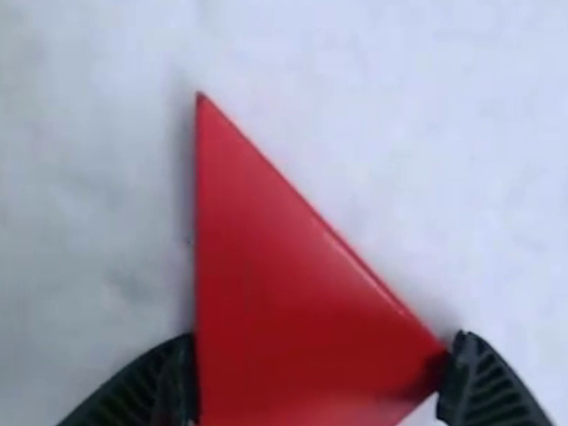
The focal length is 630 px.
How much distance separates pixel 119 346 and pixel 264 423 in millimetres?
32

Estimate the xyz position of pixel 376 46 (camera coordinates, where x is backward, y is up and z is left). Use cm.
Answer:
(-10.7, 2.7, -1.5)

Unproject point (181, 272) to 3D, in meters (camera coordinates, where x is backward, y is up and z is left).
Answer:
(-0.117, -0.011, 0.019)

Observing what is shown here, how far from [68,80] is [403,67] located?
5.6 centimetres

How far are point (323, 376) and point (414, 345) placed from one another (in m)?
0.018

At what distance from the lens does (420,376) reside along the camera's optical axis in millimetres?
120

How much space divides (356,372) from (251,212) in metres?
0.037

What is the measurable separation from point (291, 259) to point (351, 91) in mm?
32

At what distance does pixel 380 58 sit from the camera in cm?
10.8

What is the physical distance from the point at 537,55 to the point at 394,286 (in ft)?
0.154

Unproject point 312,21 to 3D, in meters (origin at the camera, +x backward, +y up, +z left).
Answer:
(-0.105, 0.031, -0.005)

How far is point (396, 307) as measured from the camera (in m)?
0.118

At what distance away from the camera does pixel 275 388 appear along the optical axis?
0.119 m

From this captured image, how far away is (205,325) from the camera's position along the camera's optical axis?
11.6cm

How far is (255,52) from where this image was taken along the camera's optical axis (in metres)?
0.106

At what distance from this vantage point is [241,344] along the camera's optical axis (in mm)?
117

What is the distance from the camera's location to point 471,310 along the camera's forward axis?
121 mm

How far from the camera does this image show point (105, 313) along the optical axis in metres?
0.118
